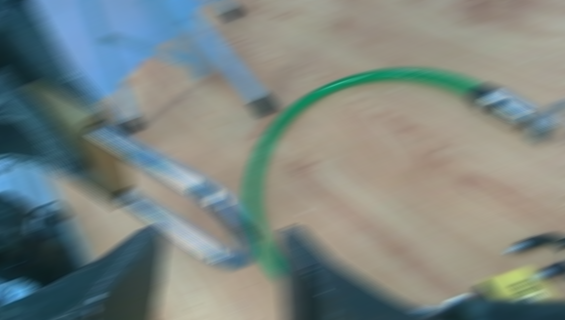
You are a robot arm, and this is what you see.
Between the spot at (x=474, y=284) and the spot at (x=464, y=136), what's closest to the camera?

spot at (x=474, y=284)

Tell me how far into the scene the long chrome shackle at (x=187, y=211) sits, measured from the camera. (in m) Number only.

0.504

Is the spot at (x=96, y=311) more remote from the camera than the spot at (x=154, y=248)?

no

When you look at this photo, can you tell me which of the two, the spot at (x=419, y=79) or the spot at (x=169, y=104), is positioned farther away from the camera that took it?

spot at (x=169, y=104)

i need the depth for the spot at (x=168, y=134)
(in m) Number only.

0.596

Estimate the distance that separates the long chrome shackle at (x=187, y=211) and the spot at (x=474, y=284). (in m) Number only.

0.314

